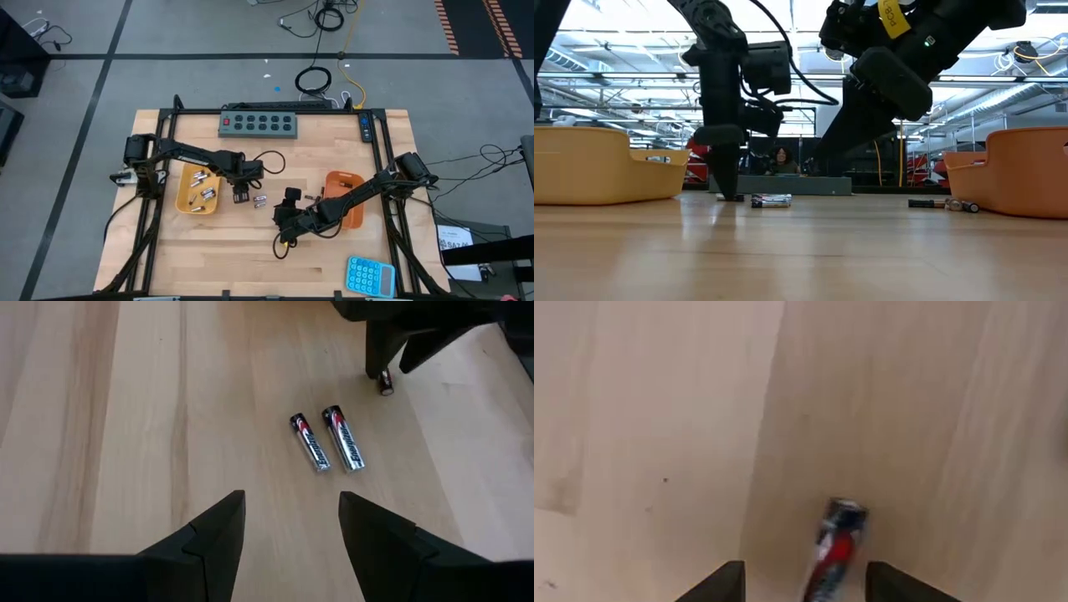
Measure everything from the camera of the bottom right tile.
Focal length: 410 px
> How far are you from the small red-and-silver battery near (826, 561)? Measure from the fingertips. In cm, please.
Approximately 0.6cm
